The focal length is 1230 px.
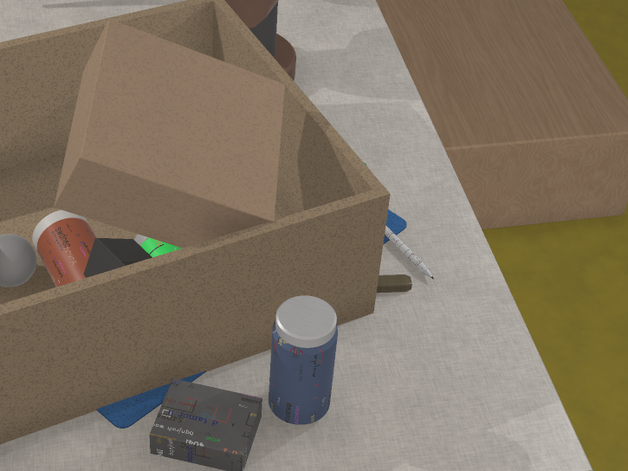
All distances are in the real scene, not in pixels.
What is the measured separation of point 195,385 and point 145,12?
47.0 centimetres

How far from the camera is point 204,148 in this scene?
118.0 cm

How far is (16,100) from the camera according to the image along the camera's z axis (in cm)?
140.4

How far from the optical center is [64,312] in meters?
1.10

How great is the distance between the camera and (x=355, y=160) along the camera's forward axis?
4.091 feet

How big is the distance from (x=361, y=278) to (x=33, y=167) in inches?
17.54

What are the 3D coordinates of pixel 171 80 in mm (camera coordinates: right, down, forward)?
(-140, -152, 1209)

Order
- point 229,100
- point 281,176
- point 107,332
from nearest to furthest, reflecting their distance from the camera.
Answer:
point 107,332
point 229,100
point 281,176

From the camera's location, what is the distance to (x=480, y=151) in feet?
8.10

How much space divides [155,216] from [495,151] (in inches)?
55.59

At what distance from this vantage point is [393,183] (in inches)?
58.62

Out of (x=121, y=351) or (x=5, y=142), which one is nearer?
(x=121, y=351)

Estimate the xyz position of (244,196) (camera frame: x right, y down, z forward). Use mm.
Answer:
(-66, -37, 1170)

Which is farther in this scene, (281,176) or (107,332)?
(281,176)

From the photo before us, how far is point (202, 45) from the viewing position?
1.49 metres

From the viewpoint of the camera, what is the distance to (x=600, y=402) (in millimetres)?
2293

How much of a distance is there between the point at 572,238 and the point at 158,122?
1.62 m
